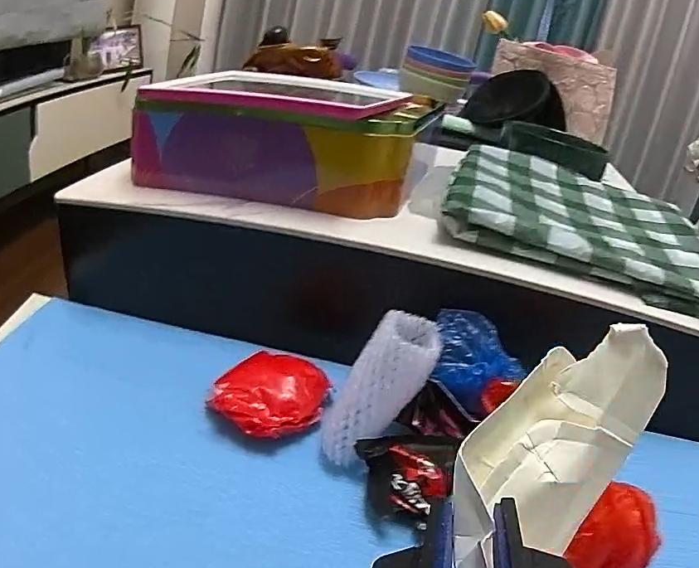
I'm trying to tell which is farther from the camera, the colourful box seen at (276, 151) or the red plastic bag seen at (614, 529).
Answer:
the colourful box
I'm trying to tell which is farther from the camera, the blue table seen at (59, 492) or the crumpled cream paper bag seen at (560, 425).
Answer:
the blue table
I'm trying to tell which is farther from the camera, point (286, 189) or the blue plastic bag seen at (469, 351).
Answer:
point (286, 189)
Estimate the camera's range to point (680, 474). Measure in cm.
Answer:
29.6 cm
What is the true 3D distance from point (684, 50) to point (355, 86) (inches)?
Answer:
76.5 in
